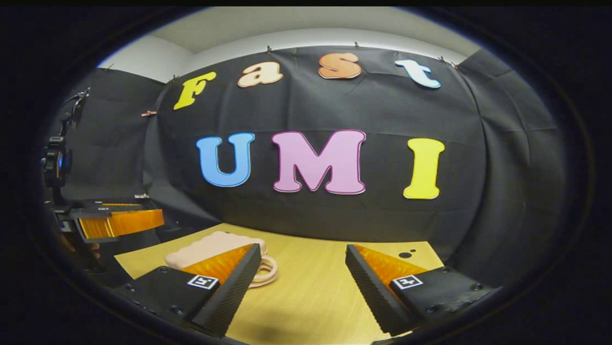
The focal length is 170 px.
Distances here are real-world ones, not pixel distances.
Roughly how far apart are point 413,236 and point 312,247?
490 mm

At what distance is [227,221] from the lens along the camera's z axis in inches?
33.07

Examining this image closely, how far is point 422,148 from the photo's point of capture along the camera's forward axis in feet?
1.71

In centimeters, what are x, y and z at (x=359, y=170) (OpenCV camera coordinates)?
(19.7, -1.4, 59.7)

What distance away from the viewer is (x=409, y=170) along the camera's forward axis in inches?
21.75

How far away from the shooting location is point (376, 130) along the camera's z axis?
1.822 ft

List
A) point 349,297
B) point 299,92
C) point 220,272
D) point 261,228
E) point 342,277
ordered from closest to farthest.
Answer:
point 220,272 → point 349,297 → point 342,277 → point 299,92 → point 261,228

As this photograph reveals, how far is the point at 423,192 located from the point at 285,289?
0.66 meters

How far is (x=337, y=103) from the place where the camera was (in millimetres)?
571

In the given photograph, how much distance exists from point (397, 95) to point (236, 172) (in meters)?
0.80

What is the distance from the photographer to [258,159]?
0.69 meters

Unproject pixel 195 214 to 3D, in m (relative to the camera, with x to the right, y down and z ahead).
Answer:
(-0.661, 0.269, 0.808)

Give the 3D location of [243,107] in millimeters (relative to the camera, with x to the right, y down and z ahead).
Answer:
(-279, -347, 672)

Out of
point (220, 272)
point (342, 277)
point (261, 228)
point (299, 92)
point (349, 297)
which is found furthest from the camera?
point (261, 228)

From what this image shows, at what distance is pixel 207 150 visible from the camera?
73.6cm

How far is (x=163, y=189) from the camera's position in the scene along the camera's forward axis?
0.70m

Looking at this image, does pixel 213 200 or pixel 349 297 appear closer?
pixel 349 297

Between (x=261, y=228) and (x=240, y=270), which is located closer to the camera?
(x=240, y=270)

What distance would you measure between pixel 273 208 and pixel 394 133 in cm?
61.9

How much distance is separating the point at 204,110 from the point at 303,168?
63.2cm

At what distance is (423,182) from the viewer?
1.784ft

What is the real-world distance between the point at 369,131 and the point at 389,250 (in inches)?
22.43
